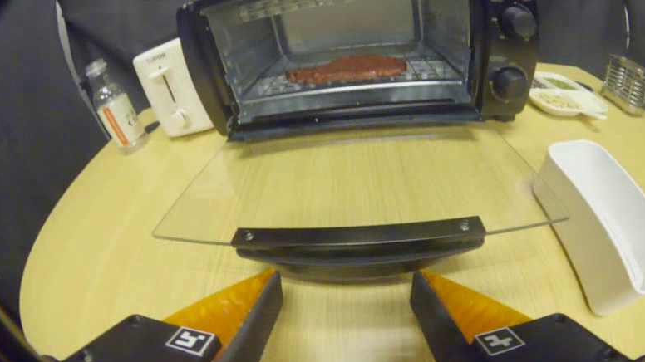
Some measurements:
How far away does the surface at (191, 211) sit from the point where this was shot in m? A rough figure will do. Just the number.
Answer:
0.23
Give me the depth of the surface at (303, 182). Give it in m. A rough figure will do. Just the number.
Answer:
0.24
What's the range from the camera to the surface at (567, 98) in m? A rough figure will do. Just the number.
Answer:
0.25
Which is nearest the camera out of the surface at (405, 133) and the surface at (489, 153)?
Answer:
surface at (489, 153)
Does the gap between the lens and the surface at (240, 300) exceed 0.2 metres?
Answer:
no
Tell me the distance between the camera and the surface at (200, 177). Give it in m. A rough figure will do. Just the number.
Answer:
0.27
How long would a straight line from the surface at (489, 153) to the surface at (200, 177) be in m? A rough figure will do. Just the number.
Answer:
0.30
